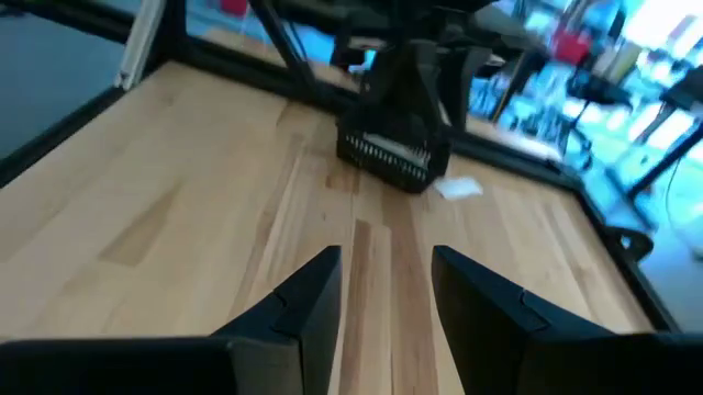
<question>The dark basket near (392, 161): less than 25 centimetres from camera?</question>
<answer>No</answer>
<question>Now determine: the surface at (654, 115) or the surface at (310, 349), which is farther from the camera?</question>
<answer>The surface at (654, 115)</answer>
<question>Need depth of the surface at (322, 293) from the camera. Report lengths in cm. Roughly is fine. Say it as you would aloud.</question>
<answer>Seven centimetres</answer>
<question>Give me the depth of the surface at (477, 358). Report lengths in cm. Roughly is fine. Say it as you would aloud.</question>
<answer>Eight centimetres</answer>
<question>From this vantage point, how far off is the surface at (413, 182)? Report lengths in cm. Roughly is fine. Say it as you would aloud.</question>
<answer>Forty-seven centimetres</answer>
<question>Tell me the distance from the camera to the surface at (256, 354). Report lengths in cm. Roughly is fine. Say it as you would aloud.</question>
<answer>Four centimetres</answer>
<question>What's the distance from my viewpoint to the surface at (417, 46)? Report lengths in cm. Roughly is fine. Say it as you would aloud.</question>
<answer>Thirty centimetres</answer>
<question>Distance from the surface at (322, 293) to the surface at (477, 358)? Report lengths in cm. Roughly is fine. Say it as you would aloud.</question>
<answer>Four centimetres</answer>
